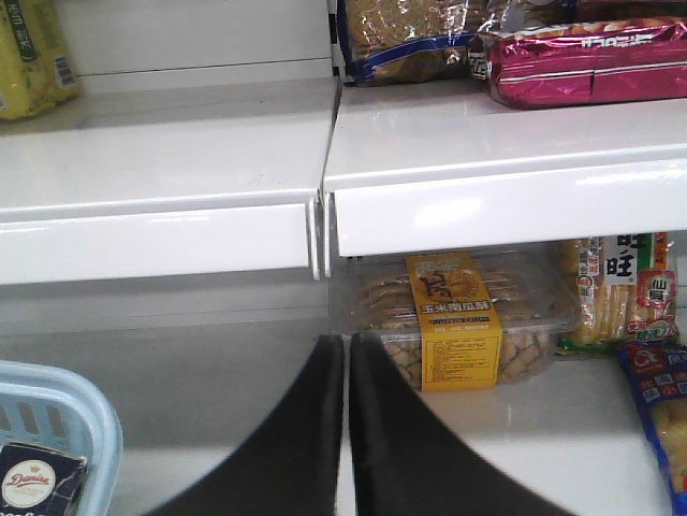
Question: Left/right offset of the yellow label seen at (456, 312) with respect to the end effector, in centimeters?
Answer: right 11.0

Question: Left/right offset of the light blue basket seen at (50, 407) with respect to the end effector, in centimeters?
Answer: left 17.1

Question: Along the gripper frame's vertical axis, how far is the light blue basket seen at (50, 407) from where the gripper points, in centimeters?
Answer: down 13.6

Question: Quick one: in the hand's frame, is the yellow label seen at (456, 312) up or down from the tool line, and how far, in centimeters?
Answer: down 17.4

